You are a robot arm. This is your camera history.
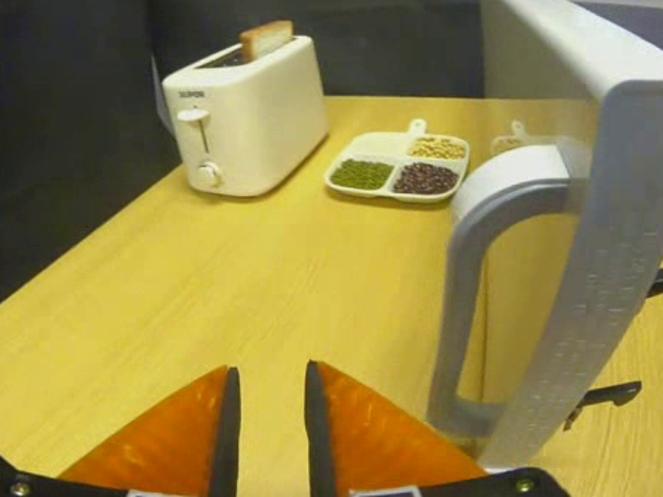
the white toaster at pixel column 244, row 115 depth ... 18.3 inches.
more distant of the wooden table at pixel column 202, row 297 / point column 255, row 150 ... Point column 255, row 150.
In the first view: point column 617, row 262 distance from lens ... 4.0 inches.
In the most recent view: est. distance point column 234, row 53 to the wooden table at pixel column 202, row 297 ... 12.8 inches.
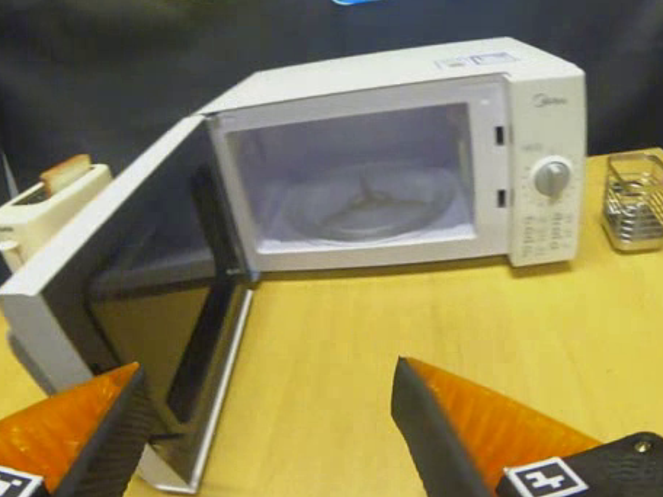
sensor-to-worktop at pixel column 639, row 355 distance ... 13.7 inches.
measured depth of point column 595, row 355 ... 14.6 inches.
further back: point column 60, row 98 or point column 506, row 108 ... Point column 60, row 98.
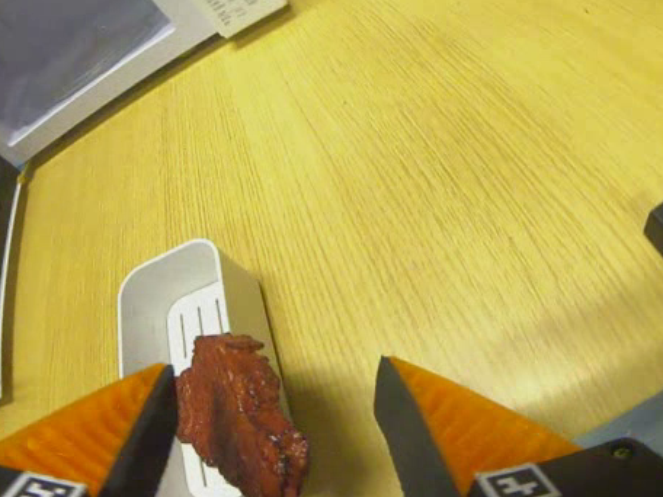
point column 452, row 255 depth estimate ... 9.7 inches.
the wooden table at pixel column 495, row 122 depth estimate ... 10.5 inches.
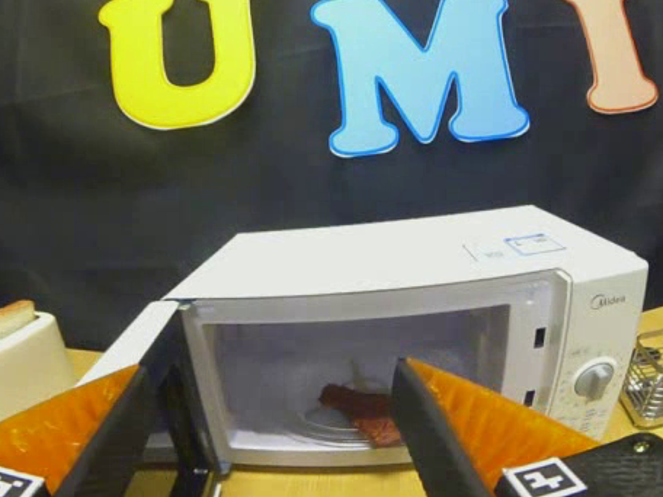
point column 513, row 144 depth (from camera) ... 29.0 inches.
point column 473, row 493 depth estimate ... 3.4 inches.
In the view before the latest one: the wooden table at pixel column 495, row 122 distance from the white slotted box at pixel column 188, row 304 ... 8.9 inches.
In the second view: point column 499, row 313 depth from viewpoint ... 17.7 inches.
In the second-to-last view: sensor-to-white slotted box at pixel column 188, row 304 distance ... 11.3 inches.
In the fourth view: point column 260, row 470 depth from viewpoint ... 17.2 inches.
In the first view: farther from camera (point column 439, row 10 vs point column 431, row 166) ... Point column 439, row 10.
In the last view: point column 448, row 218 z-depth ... 21.7 inches.
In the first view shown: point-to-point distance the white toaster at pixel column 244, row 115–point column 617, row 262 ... 16.8 inches.
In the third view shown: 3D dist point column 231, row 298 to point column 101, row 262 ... 7.1 inches.
